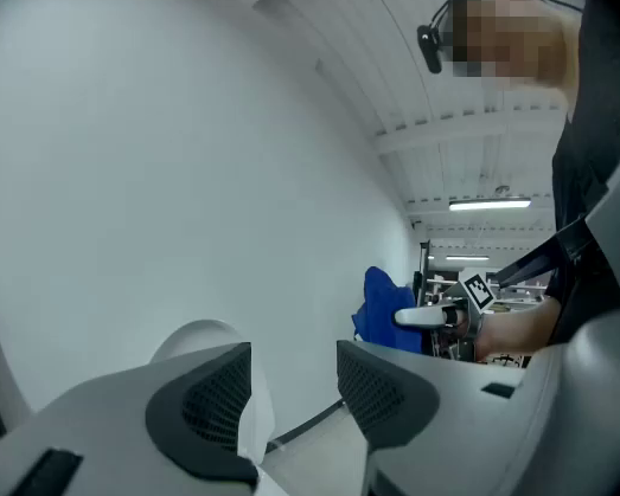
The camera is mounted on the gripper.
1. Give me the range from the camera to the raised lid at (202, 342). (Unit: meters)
0.403 m
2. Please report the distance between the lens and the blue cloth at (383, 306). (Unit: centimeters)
24.6 cm
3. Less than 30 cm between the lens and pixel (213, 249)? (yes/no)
No
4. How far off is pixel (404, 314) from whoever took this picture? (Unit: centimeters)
23.2 cm
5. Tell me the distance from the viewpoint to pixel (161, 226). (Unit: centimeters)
36.7 cm
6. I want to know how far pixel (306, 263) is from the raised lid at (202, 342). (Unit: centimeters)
50.6 cm
